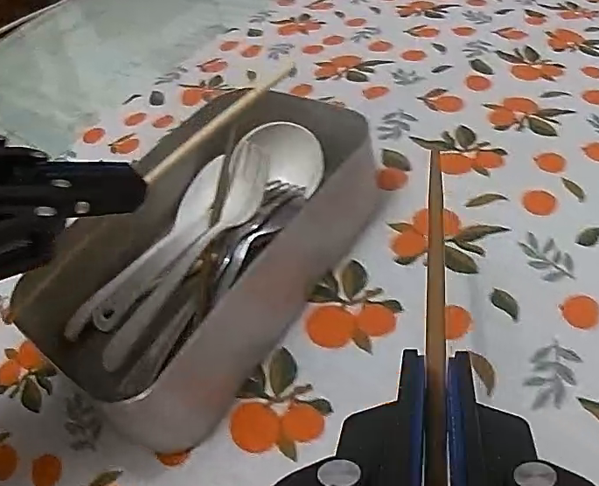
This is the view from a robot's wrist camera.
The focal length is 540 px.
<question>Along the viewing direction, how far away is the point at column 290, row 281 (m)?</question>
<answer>0.267 m.</answer>
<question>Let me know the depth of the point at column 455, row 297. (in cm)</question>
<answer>26.7 cm.</answer>
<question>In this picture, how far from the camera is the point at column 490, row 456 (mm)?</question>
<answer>82 mm.</answer>
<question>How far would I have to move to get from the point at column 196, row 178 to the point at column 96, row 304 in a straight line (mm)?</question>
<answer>106 mm.</answer>
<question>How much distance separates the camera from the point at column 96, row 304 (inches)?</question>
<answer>11.9 in.</answer>
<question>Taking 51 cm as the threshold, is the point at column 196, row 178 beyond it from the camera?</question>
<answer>No.</answer>
